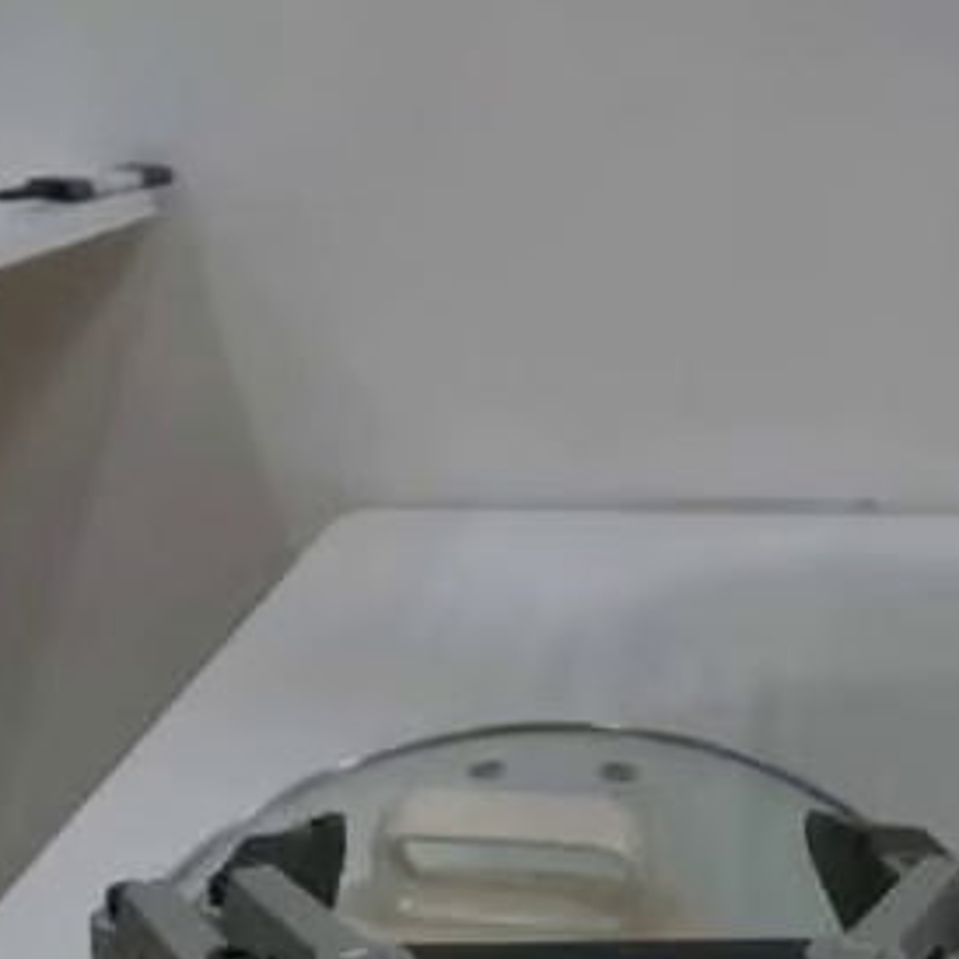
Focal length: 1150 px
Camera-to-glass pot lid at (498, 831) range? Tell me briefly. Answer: Approximately 34.1 centimeters.
